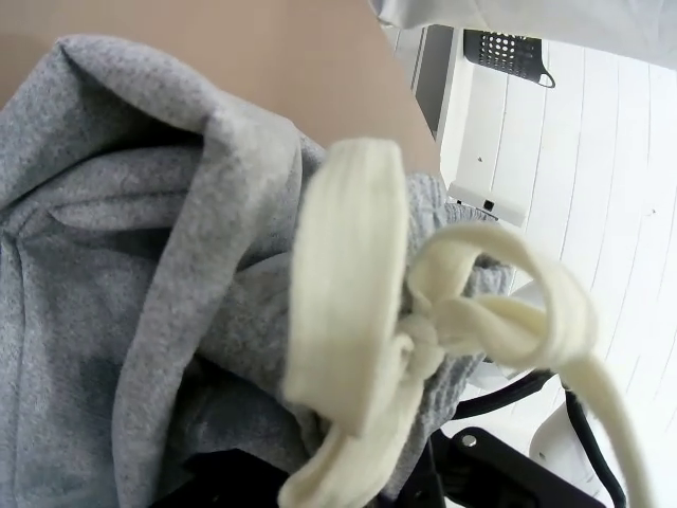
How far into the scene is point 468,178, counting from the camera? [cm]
approximately 151 cm

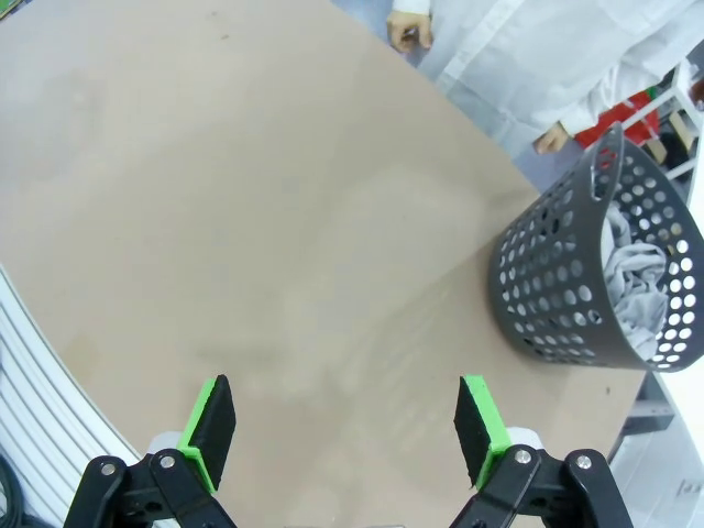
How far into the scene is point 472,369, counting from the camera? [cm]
approximately 44 cm

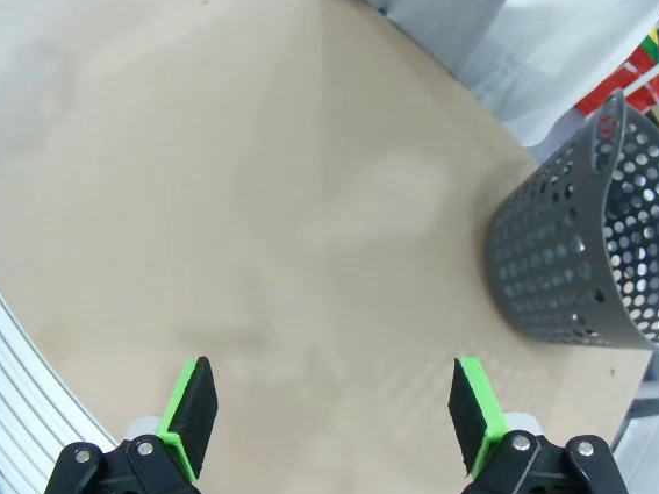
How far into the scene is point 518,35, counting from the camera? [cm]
approximately 46 cm

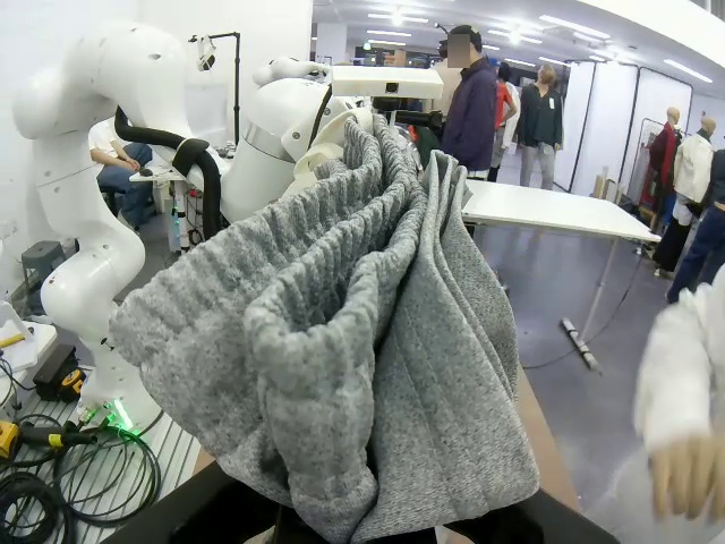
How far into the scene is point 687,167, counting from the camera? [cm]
approximately 256 cm

